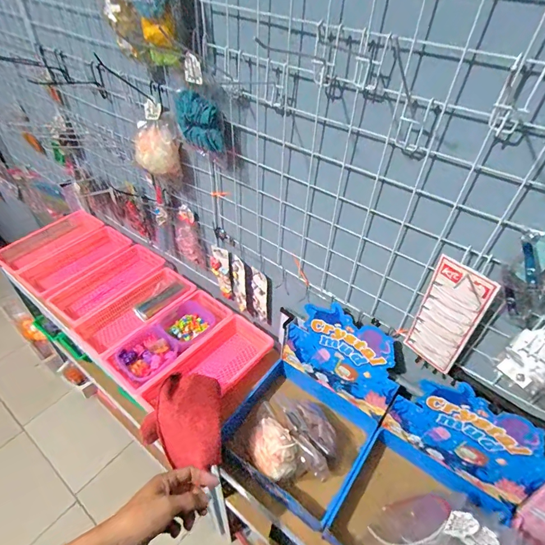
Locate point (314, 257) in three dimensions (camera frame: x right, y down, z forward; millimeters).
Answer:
(81, -29, 696)

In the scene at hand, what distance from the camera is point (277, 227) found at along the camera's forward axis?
72.0 centimetres

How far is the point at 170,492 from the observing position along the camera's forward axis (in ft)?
1.578

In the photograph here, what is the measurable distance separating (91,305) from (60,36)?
0.643m

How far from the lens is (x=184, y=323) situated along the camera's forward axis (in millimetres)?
925

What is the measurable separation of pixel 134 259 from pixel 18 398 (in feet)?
3.361

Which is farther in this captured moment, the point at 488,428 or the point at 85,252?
the point at 85,252

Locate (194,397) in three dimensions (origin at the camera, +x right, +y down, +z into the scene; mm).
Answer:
(-139, 223, 639)

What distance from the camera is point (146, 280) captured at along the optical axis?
1.021 metres

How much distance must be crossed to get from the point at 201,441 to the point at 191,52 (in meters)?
0.642

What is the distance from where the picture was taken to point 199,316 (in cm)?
93.6

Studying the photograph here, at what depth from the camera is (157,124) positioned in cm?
73.2

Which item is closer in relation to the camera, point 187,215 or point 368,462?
point 368,462

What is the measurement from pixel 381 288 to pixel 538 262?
0.800 ft

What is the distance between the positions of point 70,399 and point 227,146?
1.378 m

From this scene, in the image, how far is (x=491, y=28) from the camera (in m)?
0.362

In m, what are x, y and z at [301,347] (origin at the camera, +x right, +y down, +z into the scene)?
(0.063, 0.161, 0.766)

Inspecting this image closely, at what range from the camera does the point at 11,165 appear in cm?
142.5

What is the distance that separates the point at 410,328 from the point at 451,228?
0.203m

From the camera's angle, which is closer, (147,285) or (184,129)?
(184,129)

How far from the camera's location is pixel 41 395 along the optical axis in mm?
1544

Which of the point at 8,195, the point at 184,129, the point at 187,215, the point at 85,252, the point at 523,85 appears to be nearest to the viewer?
the point at 523,85

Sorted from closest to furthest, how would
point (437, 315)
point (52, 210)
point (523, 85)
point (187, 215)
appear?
point (523, 85)
point (437, 315)
point (187, 215)
point (52, 210)
